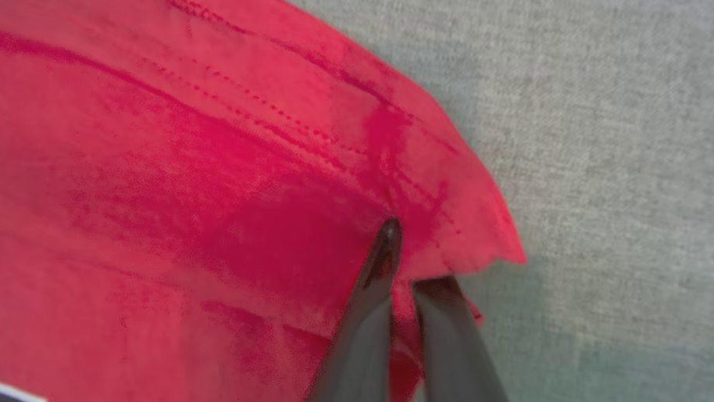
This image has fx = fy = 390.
Q1. how far away is the surface at x=251, y=77 from the camera in this shot
A1. 3.6 inches

Q2. Report the point-to-point distance between the surface at x=251, y=77 and the surface at x=324, y=7.
A2. 0.9 inches

Q3. depth from camera for the surface at x=655, y=53
A3. 3.0 inches

